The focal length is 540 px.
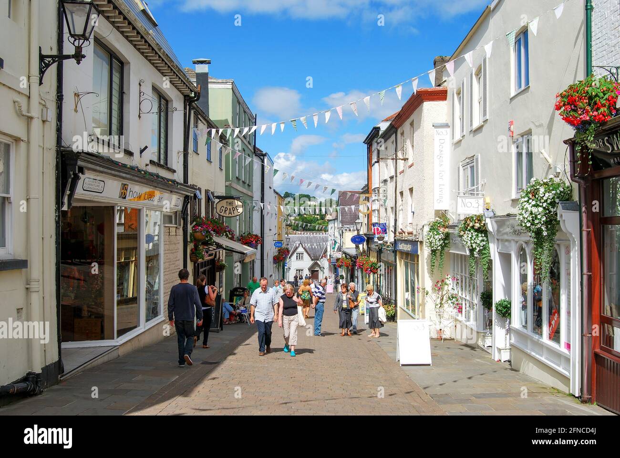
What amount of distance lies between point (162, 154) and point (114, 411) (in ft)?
29.6

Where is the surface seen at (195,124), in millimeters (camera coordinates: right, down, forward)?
(-3757, -3428, 17797)

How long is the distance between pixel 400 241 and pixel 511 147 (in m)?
11.1

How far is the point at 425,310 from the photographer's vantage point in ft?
60.4

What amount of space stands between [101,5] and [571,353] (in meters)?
9.92

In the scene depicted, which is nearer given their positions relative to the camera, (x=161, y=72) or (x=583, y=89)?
(x=583, y=89)

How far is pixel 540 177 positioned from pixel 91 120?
8.07 meters

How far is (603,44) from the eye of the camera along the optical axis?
7.62 metres

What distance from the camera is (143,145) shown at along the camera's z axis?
40.5 ft

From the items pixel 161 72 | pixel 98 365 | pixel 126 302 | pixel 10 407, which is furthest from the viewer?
pixel 161 72

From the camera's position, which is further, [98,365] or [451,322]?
[451,322]

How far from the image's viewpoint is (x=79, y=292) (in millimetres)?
9781

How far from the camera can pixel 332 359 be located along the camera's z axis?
39.7ft

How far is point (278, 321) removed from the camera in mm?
11930

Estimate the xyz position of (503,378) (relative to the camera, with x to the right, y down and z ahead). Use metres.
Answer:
(3.68, 2.83, 10.26)

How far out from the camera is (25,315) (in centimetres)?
703

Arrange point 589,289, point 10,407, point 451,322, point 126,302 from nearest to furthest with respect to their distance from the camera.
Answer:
point 10,407 < point 589,289 < point 126,302 < point 451,322

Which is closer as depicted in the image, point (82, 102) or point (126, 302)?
point (82, 102)

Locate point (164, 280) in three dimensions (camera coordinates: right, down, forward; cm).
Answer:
(-381, 134, 1415)

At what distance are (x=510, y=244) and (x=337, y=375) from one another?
15.5 feet

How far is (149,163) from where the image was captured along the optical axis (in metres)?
12.7

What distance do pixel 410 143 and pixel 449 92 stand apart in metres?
3.91

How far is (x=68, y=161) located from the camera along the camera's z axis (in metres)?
7.83
